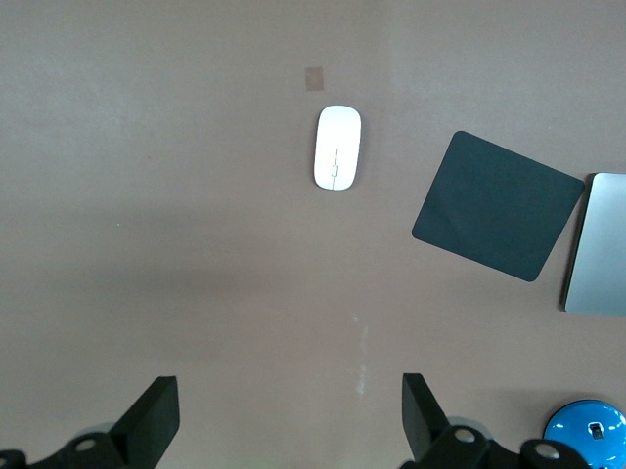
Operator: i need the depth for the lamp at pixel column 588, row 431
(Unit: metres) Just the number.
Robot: 0.597
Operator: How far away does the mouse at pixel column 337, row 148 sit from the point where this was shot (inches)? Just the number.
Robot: 20.0
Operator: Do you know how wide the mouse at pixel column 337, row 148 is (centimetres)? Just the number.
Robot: 5.9
